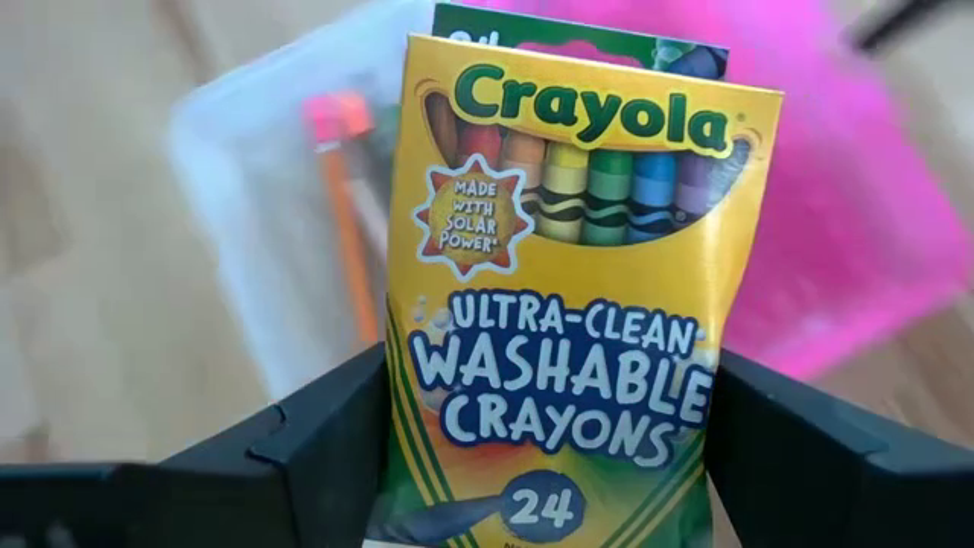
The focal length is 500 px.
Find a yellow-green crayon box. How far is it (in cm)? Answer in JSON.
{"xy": [553, 337], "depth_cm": 8.2}
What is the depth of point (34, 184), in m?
0.23
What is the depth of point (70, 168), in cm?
23.6
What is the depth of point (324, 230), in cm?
23.0
